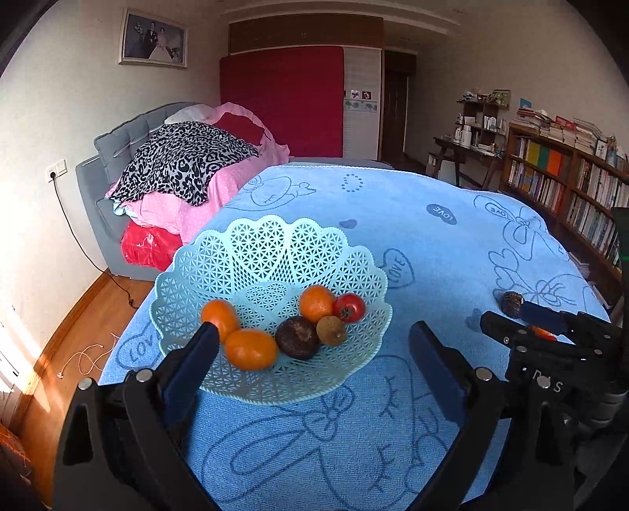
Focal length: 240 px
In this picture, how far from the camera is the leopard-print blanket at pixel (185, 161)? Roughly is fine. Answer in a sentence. In camera coordinates, the leopard-print blanket at pixel (185, 161) has a depth of 1.0 metres.
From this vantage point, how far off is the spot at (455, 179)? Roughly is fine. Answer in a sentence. The spot at (455, 179) is at a depth of 2.8 metres.
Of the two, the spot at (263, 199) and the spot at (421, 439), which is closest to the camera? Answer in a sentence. Between the spot at (421, 439) and the spot at (263, 199), the nearer to the camera turns out to be the spot at (421, 439).
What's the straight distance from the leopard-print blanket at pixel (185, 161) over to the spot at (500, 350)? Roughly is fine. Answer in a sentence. A straight line from the leopard-print blanket at pixel (185, 161) to the spot at (500, 350) would be 1.3 metres long.
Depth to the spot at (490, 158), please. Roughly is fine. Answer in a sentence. The z-distance from the camera to the spot at (490, 158) is 1.6 metres.
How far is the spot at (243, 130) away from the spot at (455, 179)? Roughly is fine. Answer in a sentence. As the crow flies, the spot at (243, 130) to the spot at (455, 179) is 2.7 metres.
